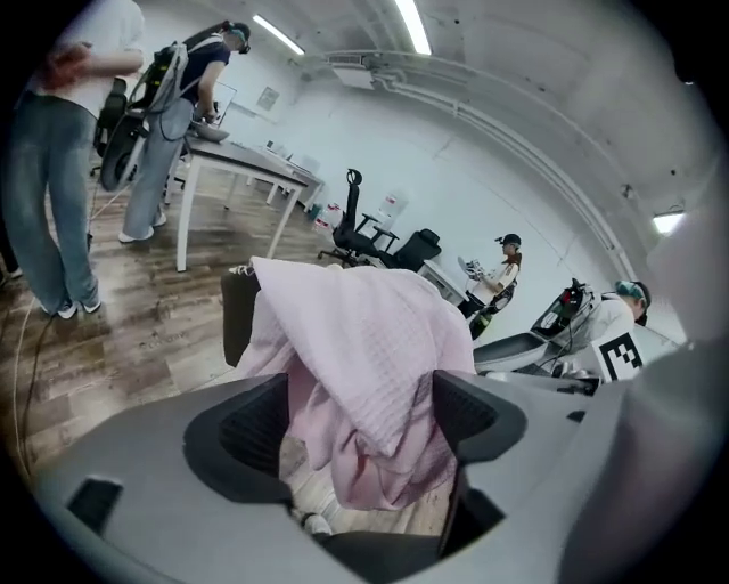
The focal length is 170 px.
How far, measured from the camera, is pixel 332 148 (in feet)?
8.83

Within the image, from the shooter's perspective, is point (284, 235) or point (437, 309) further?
point (284, 235)

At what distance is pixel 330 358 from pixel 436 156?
3047 millimetres

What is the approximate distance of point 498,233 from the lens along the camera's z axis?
6.337 feet

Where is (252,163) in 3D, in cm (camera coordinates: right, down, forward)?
(-63.0, -72.5, 73.1)

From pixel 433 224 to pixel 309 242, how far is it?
175.0 centimetres

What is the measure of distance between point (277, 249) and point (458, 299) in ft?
6.18

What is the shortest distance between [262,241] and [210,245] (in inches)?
21.53

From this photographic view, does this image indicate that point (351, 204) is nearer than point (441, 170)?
Yes

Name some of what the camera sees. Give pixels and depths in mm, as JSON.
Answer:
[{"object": "garment", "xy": [352, 341], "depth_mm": 98}]

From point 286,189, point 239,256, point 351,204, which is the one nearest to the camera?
point 239,256

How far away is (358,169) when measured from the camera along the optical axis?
2.58 meters

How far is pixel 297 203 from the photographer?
10.511 feet

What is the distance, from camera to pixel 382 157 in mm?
2383

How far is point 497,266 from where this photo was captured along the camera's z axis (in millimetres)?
1527

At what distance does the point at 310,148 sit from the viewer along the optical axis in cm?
286.9

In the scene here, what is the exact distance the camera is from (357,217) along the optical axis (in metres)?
2.73

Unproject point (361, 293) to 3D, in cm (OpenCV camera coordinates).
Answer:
(-0.2, 0.1, 11.5)
